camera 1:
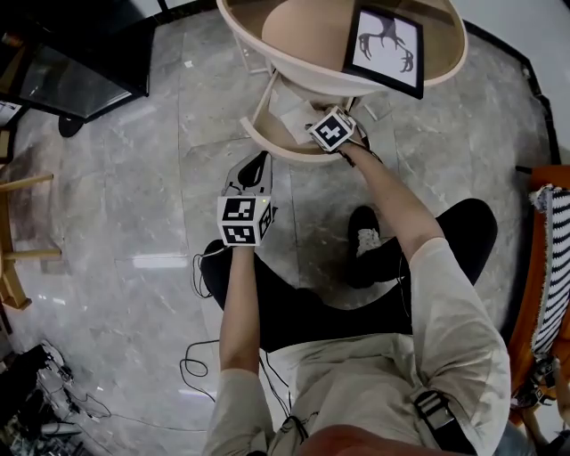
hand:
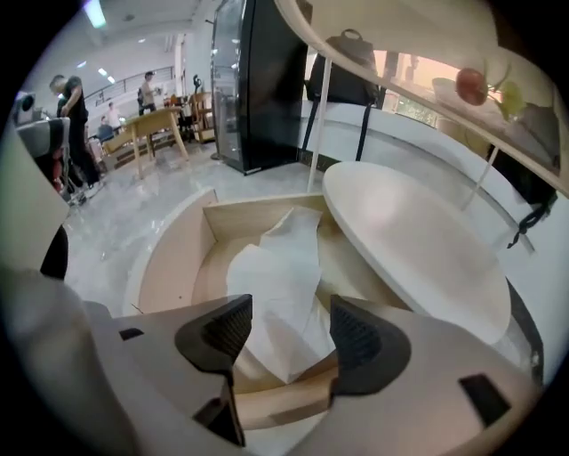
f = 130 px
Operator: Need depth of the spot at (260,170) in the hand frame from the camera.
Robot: 75.3 cm
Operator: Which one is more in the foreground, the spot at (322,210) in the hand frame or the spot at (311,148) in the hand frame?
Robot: The spot at (322,210) in the hand frame
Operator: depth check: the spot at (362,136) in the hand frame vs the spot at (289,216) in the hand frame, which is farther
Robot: The spot at (362,136) in the hand frame
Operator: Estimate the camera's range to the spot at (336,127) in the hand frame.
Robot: 59.9 cm
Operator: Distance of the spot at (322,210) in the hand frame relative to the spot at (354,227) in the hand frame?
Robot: 11.9 cm
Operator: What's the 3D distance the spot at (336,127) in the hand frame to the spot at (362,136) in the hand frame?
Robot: 16.6 cm
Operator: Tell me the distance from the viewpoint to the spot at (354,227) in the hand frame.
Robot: 13.6 cm
